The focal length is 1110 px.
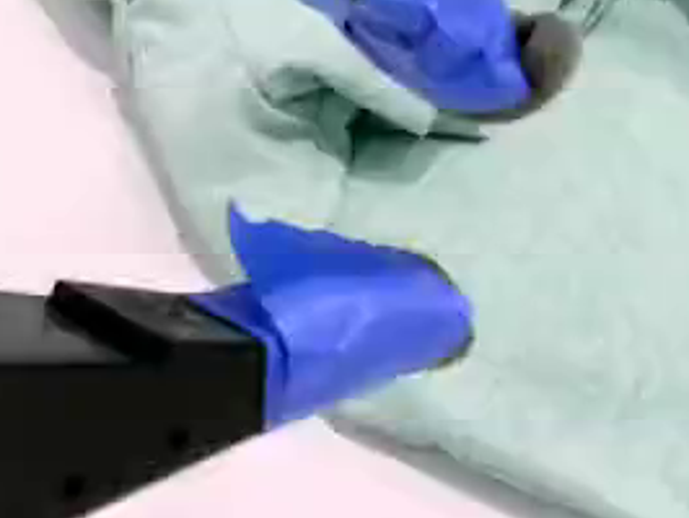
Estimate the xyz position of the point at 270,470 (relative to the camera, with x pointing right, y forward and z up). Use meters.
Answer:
(-0.011, 0.172, -0.035)

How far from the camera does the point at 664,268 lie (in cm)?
19.0

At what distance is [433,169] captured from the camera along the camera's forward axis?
22.1 centimetres

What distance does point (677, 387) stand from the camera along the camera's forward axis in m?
0.168

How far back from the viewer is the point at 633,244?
197 mm

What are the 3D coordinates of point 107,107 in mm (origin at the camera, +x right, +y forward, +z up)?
(-51, 273, 37)

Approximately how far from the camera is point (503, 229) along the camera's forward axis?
205 millimetres

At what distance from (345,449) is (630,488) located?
0.147ft

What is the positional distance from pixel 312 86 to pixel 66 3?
4.66 inches

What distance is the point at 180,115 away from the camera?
239mm

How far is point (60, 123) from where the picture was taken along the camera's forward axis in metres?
0.268

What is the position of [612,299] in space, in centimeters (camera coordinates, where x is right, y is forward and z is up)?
(4.5, 18.5, -0.7)

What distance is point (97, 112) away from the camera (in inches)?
10.68

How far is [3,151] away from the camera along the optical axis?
260mm

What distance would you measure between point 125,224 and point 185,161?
0.71 inches

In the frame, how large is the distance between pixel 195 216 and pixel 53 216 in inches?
1.27
